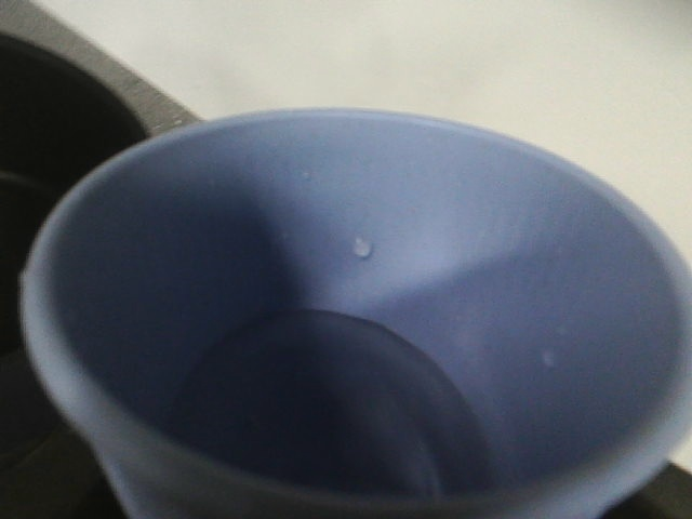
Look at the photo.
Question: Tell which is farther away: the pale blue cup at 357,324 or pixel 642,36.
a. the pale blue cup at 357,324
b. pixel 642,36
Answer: b

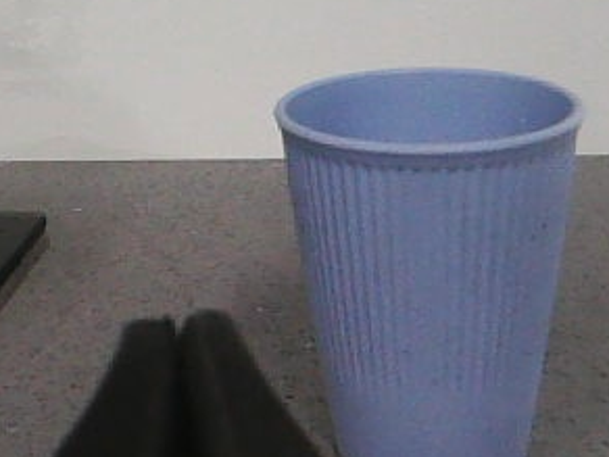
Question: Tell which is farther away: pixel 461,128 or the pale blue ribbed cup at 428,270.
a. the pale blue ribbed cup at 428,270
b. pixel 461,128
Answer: b

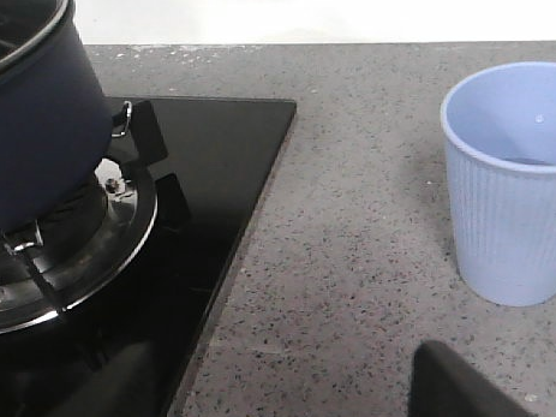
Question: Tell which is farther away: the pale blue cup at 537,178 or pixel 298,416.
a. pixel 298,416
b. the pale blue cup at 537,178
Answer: a

